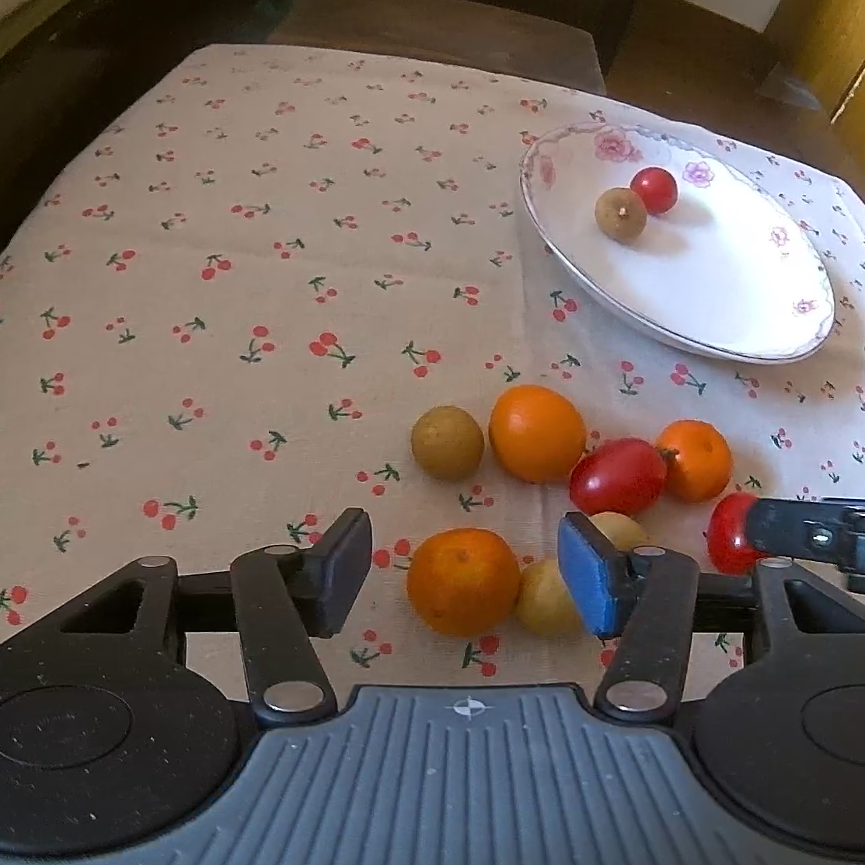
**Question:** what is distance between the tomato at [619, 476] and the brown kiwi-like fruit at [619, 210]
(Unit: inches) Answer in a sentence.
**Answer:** The brown kiwi-like fruit at [619, 210] lies at a distance from the tomato at [619, 476] of about 6.0 inches.

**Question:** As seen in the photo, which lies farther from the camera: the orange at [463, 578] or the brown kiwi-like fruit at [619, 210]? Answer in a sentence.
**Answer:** Between the orange at [463, 578] and the brown kiwi-like fruit at [619, 210], the greater distance from the camera belongs to the brown kiwi-like fruit.

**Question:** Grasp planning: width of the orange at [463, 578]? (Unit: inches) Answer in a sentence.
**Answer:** The orange at [463, 578] is approximately 1.3 inches in width.

